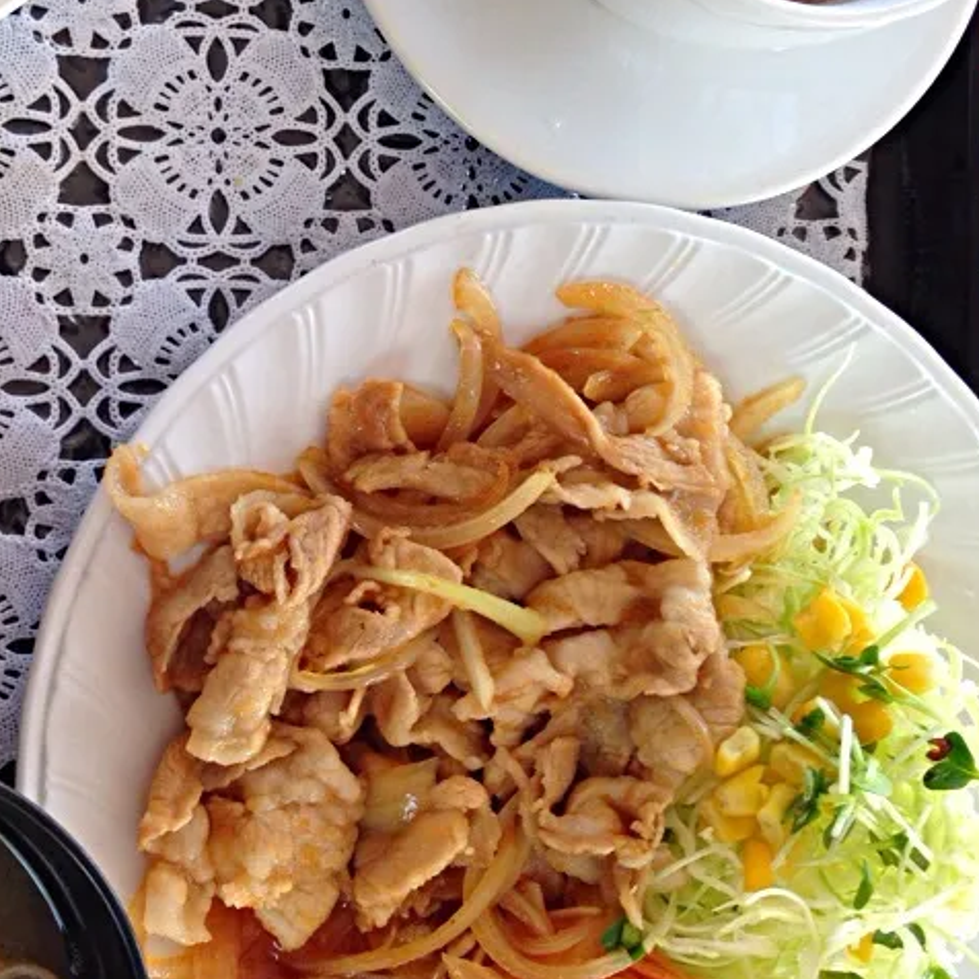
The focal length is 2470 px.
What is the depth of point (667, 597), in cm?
47.5
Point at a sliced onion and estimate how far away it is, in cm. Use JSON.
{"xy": [447, 930], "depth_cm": 48.2}
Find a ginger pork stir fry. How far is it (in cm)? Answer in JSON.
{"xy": [441, 692], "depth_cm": 48.4}
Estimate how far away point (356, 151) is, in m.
0.510
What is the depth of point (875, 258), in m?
0.535
